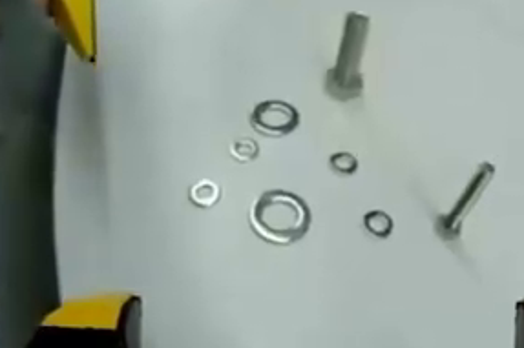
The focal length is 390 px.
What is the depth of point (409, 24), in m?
0.426
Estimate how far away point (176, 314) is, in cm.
17.3
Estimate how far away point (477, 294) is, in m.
0.200
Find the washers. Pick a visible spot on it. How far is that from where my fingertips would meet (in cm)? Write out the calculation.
Where the fingertips would meet: at (323, 313), depth ≈ 12.5 cm
Washers: at (282, 215), depth ≈ 22.5 cm
Forward = object depth − fingertip depth = 22.5 − 12.5 = 10.0 cm
Right of the fingertips ≈ -2.1 cm
Down from the fingertips ≈ -1.5 cm
Distance = √(forward² + right² + down²) = √(10.0² + (-2.1)² + (-1.5)²) = 10.3 cm
